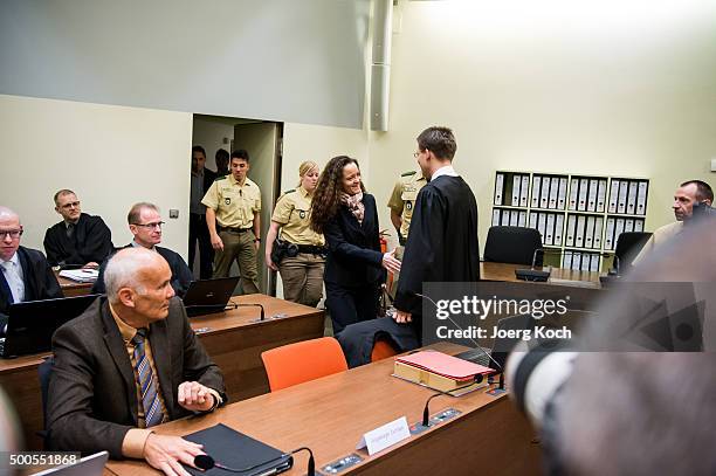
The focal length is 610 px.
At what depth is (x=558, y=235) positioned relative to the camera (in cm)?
666

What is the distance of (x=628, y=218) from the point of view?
640cm

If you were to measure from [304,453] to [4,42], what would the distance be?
456 cm

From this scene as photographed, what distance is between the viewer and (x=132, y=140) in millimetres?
5613

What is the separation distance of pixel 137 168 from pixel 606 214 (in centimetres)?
476

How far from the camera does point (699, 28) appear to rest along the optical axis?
6.24 meters

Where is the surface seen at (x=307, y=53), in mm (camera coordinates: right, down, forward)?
(-589, -2141, 7066)

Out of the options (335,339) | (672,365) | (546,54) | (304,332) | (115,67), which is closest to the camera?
(672,365)

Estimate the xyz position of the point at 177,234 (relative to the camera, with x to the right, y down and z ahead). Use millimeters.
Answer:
(-1788, -35, 6035)

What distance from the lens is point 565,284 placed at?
171 inches

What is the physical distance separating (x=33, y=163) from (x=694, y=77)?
6355mm

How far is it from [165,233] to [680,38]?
18.4 ft

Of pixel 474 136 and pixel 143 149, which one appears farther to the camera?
pixel 474 136

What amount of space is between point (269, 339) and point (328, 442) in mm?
1704

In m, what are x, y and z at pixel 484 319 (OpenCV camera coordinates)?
(0.61, 0.40, 2.96)

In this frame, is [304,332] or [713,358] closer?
[713,358]

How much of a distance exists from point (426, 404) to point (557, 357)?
139 cm

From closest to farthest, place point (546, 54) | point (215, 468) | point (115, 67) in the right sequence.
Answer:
point (215, 468) < point (115, 67) < point (546, 54)

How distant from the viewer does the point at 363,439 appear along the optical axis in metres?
1.82

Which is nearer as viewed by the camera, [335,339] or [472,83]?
[335,339]

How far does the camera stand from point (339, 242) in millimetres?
3732

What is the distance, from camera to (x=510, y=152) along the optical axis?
23.4 feet

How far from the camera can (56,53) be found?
16.6ft
